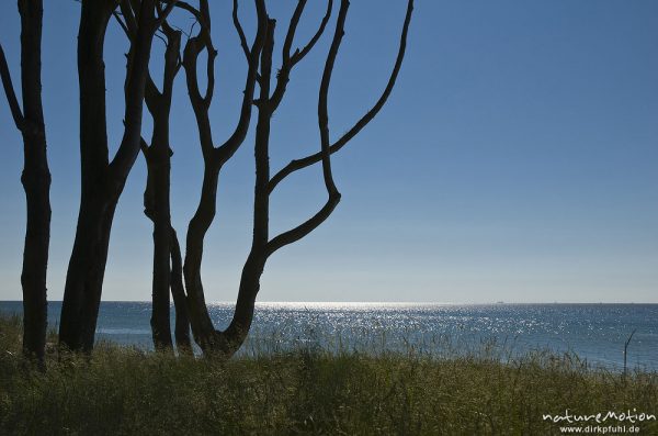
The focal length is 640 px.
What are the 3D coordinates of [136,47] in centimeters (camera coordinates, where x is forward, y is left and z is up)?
(901, 270, 239)

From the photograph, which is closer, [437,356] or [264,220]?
[437,356]

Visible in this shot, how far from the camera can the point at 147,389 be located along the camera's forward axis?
6.55 m

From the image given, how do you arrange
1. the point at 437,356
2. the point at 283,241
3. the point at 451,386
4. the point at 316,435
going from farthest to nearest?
the point at 283,241 > the point at 437,356 > the point at 451,386 > the point at 316,435

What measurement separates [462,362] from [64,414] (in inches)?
189

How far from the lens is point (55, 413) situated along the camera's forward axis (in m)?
6.16

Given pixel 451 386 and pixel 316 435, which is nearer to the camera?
pixel 316 435

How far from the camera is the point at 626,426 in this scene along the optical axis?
203 inches

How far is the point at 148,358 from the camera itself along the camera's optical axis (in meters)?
8.23

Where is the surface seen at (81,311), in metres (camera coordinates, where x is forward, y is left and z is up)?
(8.65, 3.33, -1.26)

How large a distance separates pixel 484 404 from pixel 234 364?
128 inches

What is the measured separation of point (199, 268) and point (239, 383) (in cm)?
400

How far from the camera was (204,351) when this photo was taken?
905cm

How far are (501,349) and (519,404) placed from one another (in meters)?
3.48

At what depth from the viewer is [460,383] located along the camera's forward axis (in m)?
6.40

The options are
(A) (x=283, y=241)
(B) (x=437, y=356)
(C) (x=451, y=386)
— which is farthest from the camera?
(A) (x=283, y=241)

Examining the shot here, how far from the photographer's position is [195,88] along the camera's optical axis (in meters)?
10.6

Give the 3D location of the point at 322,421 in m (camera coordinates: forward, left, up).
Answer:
(5.34, 0.05, -1.69)

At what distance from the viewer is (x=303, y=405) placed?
224 inches

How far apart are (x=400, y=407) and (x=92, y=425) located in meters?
2.76

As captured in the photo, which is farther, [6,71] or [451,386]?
[6,71]

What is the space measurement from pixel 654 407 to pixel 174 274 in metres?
7.56

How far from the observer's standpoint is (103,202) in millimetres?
8672
